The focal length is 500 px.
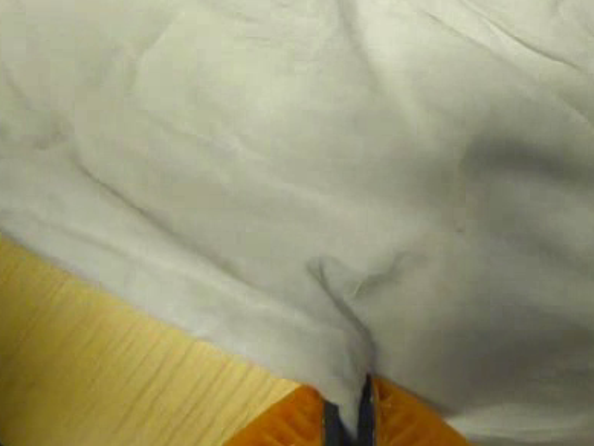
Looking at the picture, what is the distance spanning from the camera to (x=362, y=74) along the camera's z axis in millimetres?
172

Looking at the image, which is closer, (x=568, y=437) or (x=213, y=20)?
(x=568, y=437)

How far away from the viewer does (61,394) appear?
154 mm

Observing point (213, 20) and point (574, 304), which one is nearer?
point (574, 304)

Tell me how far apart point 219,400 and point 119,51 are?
15.5 centimetres

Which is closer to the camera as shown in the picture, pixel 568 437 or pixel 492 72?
pixel 568 437

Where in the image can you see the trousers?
(313, 49)

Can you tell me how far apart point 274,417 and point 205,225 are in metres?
0.074

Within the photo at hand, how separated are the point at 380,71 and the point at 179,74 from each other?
0.077 m

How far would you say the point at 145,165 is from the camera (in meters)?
0.169

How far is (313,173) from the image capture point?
165 millimetres

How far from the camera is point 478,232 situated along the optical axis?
15.8 centimetres

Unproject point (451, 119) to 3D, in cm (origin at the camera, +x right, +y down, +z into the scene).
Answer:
(5.4, -4.1, 16.5)

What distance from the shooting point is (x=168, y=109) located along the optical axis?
0.571 ft

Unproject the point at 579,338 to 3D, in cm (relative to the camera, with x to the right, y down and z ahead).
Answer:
(9.4, 4.7, 14.4)

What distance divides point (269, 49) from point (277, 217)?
7.4cm

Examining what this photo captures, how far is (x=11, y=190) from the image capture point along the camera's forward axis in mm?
170

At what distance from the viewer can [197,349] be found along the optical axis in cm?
15.5
